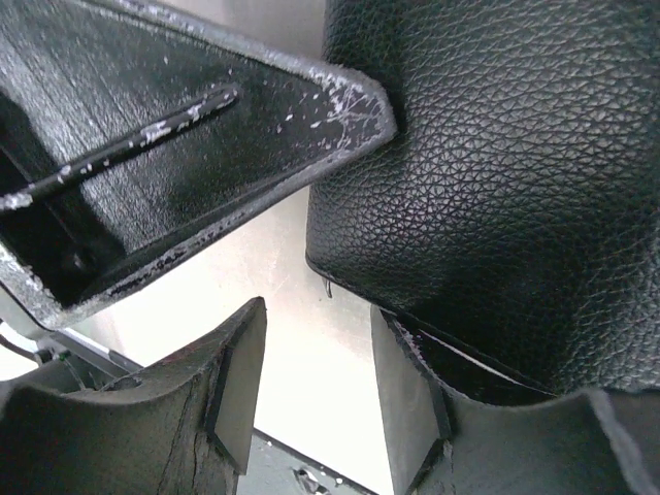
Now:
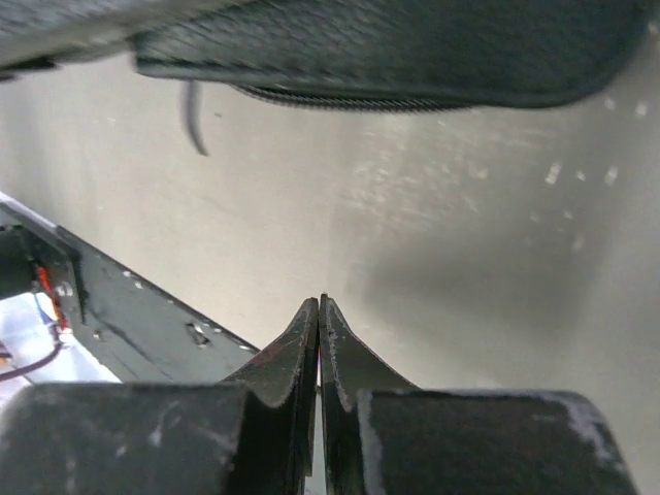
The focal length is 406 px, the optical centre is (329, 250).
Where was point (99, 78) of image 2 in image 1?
hidden
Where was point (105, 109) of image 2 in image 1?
hidden
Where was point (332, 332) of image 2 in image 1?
on the gripper
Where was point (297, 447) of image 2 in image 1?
on the gripper
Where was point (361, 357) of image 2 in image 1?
on the gripper
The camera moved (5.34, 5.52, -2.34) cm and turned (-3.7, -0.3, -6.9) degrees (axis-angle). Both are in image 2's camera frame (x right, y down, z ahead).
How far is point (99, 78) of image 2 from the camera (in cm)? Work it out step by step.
Same point in image 1: hidden, so can't triangulate
Depth by eye ≈ 24.0 cm
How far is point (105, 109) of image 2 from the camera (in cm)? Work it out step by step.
Same point in image 1: hidden, so can't triangulate
Depth by eye ≈ 24.6 cm
